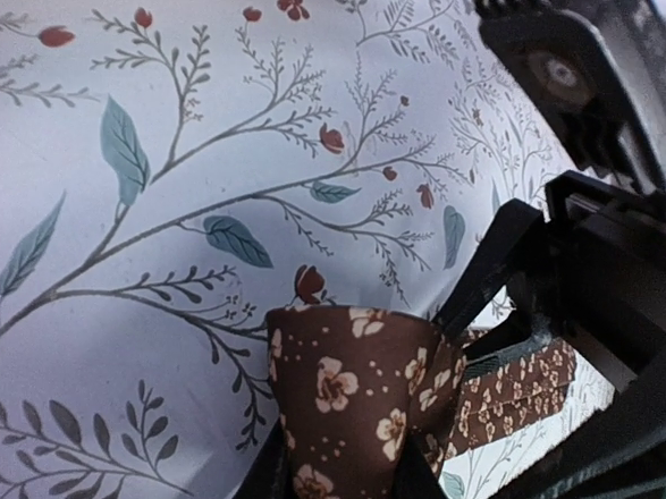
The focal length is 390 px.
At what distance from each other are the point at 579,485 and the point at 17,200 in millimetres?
159

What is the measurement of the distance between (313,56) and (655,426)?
157mm

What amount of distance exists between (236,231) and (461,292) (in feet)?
0.249

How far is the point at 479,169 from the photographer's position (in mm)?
212

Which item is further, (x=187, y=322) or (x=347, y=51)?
(x=347, y=51)

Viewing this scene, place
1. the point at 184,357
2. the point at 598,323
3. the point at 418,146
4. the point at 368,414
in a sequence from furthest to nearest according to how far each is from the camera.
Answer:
the point at 418,146, the point at 598,323, the point at 184,357, the point at 368,414

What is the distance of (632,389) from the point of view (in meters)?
0.065

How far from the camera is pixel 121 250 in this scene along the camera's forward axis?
83 mm

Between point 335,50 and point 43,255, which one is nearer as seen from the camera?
point 43,255

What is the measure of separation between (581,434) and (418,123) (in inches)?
5.88

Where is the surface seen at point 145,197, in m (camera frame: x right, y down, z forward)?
(-0.047, -0.013, 0.089)

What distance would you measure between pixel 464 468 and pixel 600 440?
0.114m

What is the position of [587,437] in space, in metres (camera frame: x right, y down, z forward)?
(0.057, 0.043, 0.068)

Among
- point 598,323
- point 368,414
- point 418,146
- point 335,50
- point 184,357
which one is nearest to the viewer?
point 368,414

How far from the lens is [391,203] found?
0.151m

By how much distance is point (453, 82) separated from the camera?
0.212 metres

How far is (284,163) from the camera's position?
119mm

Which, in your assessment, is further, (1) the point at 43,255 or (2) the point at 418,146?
(2) the point at 418,146

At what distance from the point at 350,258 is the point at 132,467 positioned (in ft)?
0.304

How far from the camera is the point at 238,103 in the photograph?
0.111 metres

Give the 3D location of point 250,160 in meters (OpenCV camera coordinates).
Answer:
(-0.025, -0.026, 0.111)

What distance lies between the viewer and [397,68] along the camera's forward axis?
0.173 metres

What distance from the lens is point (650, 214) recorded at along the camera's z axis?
91 millimetres
